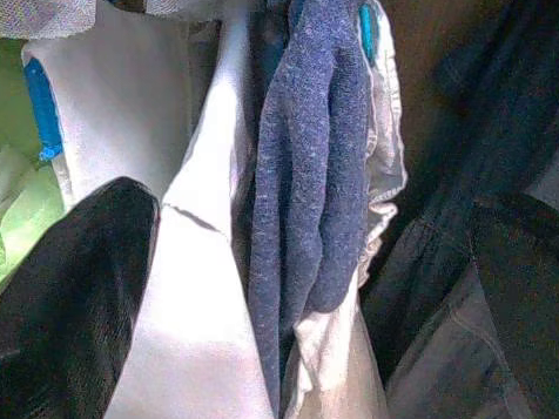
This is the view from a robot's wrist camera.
### Depth of the spot at pixel x=76, y=320 from the viewer?
[1] 2.7 cm [2] 4.2 cm [3] 6.6 cm [4] 10.4 cm
[3]

### Camera-to-spot at pixel x=222, y=200 range?
[1] 15.1 cm [2] 37.4 cm [3] 23.8 cm
[1]

### How far apart are the spot at pixel x=549, y=229 and the spot at pixel x=38, y=243 in real space, point to point?
[1] 4.0 cm [2] 2.8 cm [3] 5.6 cm [4] 7.9 cm
[4]

